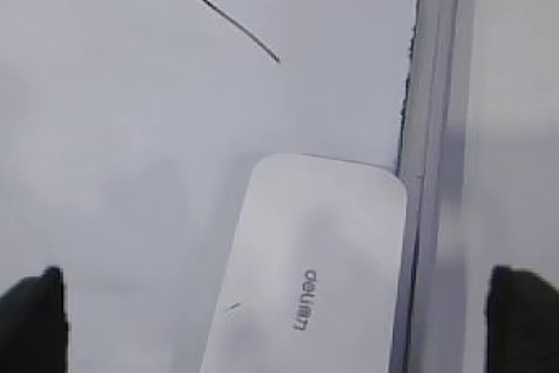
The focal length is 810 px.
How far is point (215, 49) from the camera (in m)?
0.391
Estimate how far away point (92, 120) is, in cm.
36.6
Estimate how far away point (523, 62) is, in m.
0.394
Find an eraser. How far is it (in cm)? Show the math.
Pixel: (298, 337)
Edges: (213, 314), (396, 356)
Span in the image = sqrt((396 - 213)^2 + (356 - 314)^2) = 188 px
Physical span: about 6.3 cm
Depth = focal length * physical span / span in the image = 810 * 6.3 / 188 = 27.1 cm
